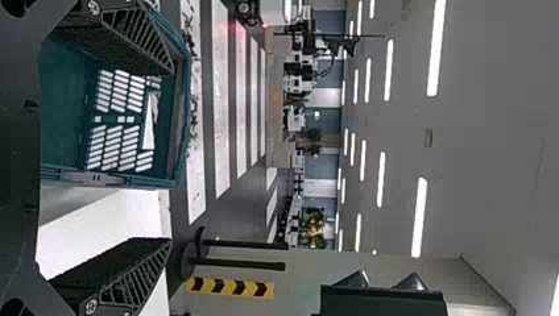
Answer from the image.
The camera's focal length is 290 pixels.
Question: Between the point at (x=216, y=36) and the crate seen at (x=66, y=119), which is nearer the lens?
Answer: Between the point at (x=216, y=36) and the crate seen at (x=66, y=119), the nearer to the camera turns out to be the crate seen at (x=66, y=119).

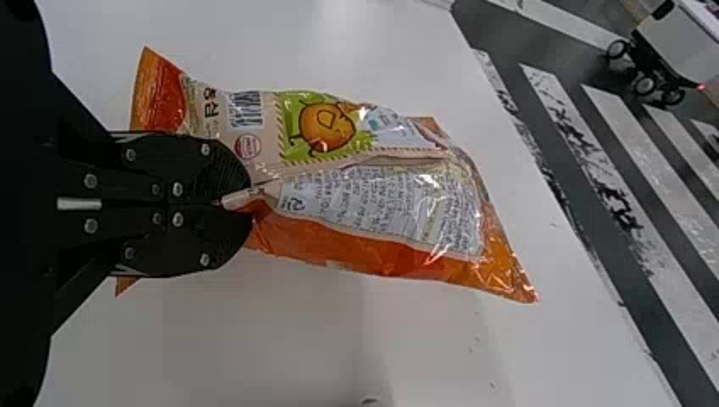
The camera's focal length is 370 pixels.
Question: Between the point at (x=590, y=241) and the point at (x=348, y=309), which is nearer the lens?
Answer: Between the point at (x=590, y=241) and the point at (x=348, y=309), the nearer to the camera turns out to be the point at (x=348, y=309).

